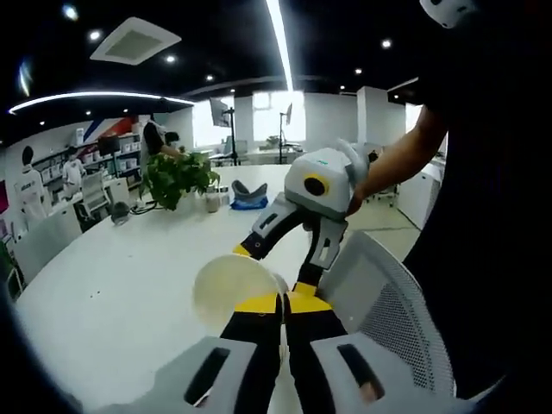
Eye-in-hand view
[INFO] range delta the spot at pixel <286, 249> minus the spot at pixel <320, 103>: -4.26 metres.
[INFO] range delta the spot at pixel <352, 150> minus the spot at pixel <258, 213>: -0.62 metres.
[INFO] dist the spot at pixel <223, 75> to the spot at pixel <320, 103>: 2.93 metres.
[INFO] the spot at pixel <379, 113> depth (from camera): 3.97 metres.
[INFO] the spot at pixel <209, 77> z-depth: 3.62 metres.
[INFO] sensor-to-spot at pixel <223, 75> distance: 3.73 metres.
